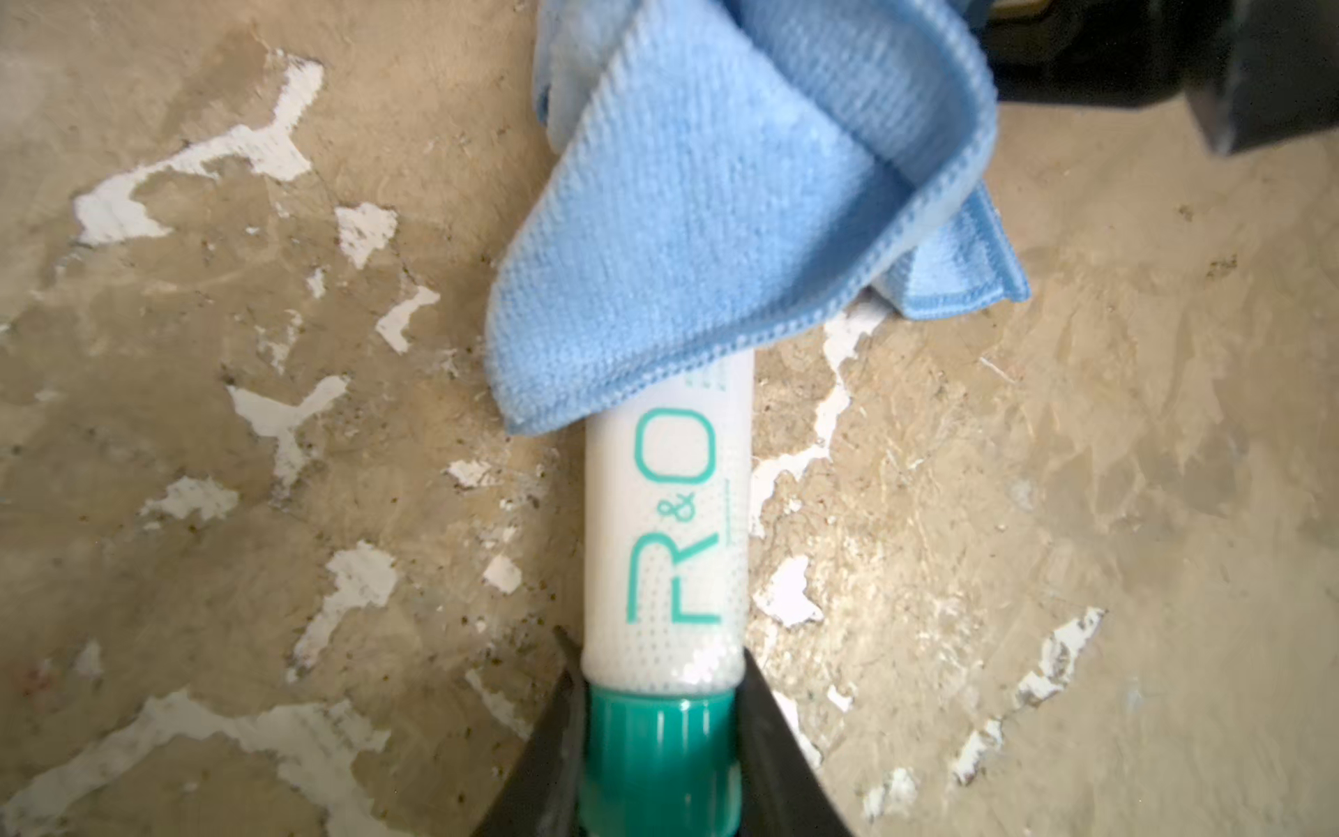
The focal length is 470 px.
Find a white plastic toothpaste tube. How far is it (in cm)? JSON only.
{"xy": [667, 446], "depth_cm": 8.2}
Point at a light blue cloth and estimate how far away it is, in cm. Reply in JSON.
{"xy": [774, 137], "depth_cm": 7.1}
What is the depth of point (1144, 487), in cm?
13.8
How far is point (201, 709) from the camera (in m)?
0.086
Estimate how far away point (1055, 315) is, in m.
0.146
